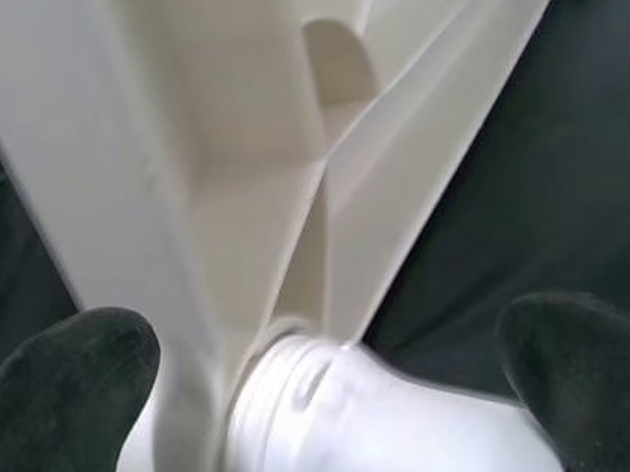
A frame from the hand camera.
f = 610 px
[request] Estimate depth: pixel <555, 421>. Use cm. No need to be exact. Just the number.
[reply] 9
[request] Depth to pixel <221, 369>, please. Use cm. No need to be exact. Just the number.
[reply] 11
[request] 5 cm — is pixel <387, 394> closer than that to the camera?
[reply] No.
